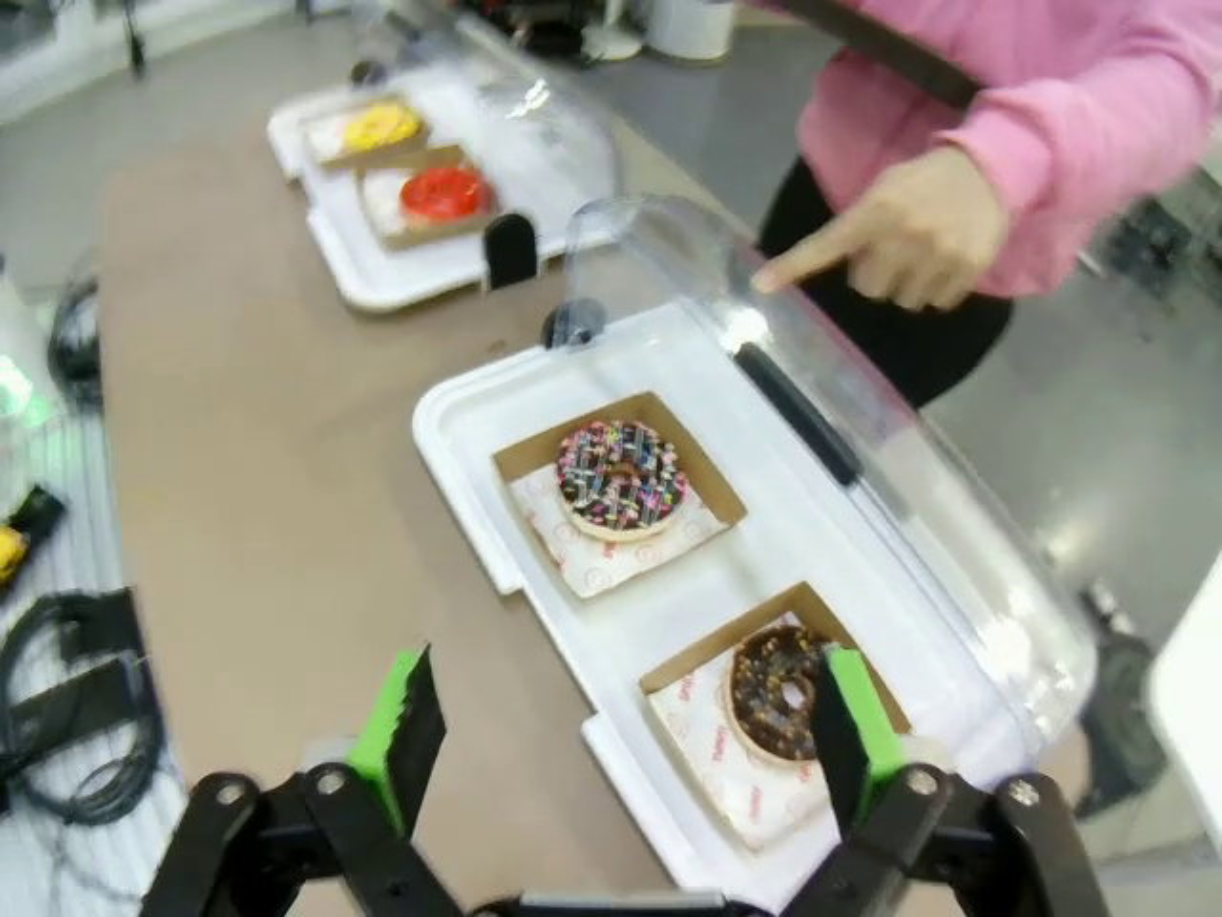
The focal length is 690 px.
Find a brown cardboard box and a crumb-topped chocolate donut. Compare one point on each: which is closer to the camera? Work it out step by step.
Brown cardboard box: at (451, 153), depth ~ 71.0 cm
Crumb-topped chocolate donut: at (621, 482), depth ~ 48.4 cm
Compare the depths: 48.4 < 71.0
Answer: crumb-topped chocolate donut
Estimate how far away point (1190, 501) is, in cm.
189.6
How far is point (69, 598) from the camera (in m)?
0.53
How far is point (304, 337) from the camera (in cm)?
57.4
